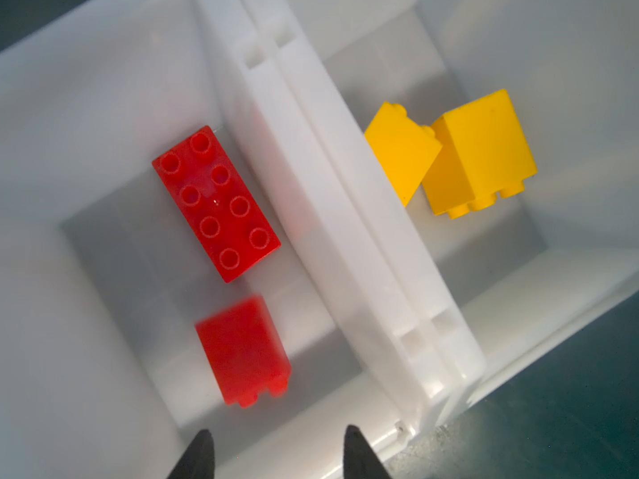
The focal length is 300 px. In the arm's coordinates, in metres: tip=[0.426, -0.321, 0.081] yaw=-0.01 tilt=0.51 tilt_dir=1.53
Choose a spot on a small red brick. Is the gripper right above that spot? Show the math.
Small red brick: pixel (242, 349)
Spot straight below the gripper: (273, 381)
Gap right in the image ≈ -0.014 m
Gap up in the image ≈ 0.013 m
Image right, in the arm's axes = (cos(yaw), sin(yaw)) = (cos(-0.01), sin(-0.01)) = (1.000, -0.010)
Image up, in the arm's axes = (-sin(yaw), cos(yaw)) = (0.010, 1.000)
Move = gap right · image right + gap up · image up = -0.014 · (1.000, -0.010) + 0.013 · (0.010, 1.000) = (-0.014, 0.013) m
New position = tip + move = (0.426, -0.321) + (-0.014, 0.013) = (0.412, -0.308) m
Distance to move = √((-0.014)² + 0.013²) = 0.019 m
Lined up (within 0.02 m)? 0.019 < 0.02, so yes
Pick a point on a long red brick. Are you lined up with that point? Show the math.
Long red brick: pixel (216, 202)
Spot straight below the gripper: (273, 381)
Gap right in the image ≈ -0.027 m
Gap up in the image ≈ 0.077 m
Image right, in the arm's axes = (cos(yaw), sin(yaw)) = (cos(-0.01), sin(-0.01)) = (1.000, -0.010)
Image up, in the arm's axes = (-sin(yaw), cos(yaw)) = (0.010, 1.000)
Move = gap right · image right + gap up · image up = -0.027 · (1.000, -0.010) + 0.077 · (0.010, 1.000) = (-0.026, 0.077) m
New position = tip + move = (0.426, -0.321) + (-0.026, 0.077) = (0.400, -0.244) m
Distance to move = √((-0.026)² + 0.077²) = 0.081 m
Lined up (within 0.02 m)? 0.081 ≥ 0.02, so no
